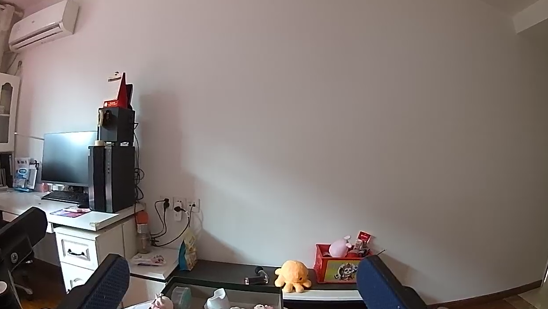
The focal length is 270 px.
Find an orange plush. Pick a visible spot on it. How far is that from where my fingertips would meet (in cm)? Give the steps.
Where the fingertips would meet: pixel (242, 255), depth ≈ 12.9 cm
Orange plush: pixel (293, 273), depth ≈ 128.9 cm
Ahead = object depth − fingertip depth = 128.9 − 12.9 = 116.0 cm
Right of the fingertips ≈ 26.4 cm
Down from the fingertips ≈ 42.9 cm
Total distance = √(ahead² + right² + down²) = √(116.0² + 26.4² + 42.9²) = 126.5 cm
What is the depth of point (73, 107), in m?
1.677
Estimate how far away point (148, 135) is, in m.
1.616
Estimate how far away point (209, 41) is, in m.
1.536
